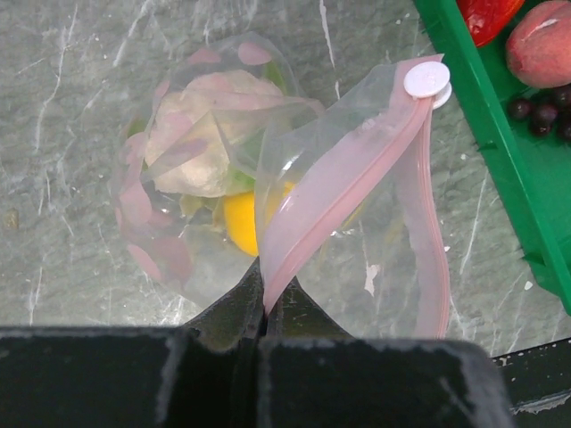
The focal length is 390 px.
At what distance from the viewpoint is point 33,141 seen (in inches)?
13.39

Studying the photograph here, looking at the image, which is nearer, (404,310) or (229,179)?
(229,179)

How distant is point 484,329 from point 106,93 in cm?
44.5

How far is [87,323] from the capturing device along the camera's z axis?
0.367m

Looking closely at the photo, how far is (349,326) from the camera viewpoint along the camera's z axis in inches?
15.39

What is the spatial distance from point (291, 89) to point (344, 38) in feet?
0.235

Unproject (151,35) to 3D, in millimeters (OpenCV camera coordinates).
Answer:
(-118, -157, 339)

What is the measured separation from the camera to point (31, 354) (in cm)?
3.3

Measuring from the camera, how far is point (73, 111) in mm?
340

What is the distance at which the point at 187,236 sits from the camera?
0.355 meters

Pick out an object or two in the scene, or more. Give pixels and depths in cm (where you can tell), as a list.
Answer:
- white-and-green vegetable [199, 151]: 28.1 cm
- pink zipper strip [333, 191]: 10.5 cm
- clear bag [181, 259]
- white slider [428, 78]: 13.2 cm
- yellow fruit [242, 223]

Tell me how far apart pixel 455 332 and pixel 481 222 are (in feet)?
0.394

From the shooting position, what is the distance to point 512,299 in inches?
16.05

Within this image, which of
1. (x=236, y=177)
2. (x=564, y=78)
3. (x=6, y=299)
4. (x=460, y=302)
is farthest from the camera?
(x=460, y=302)

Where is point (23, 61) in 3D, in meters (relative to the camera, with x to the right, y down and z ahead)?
(-0.225, -0.131, 0.331)

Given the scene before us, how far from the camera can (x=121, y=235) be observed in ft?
1.173

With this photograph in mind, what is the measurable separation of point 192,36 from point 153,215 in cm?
16.3

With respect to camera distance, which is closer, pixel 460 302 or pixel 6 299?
pixel 6 299
